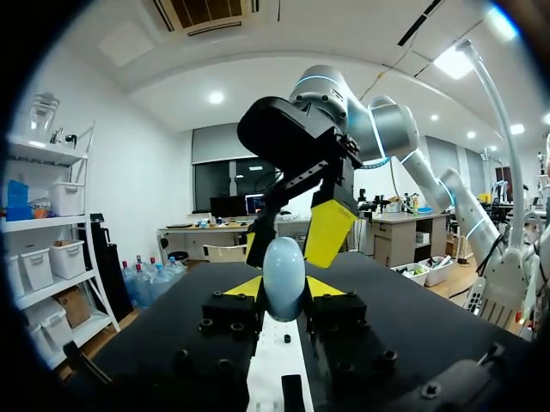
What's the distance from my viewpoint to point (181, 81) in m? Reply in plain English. 1.44 metres, roughly.
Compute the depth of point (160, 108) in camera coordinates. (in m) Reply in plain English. That's 1.83 metres.
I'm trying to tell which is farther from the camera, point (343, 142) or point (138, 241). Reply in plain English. That's point (138, 241).
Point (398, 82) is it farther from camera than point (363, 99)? no
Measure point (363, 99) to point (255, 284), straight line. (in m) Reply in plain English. The distance is about 2.84 metres.
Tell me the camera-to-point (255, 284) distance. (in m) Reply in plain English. Approximately 0.10 metres.
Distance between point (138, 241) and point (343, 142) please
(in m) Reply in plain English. It comes to 2.52 metres.
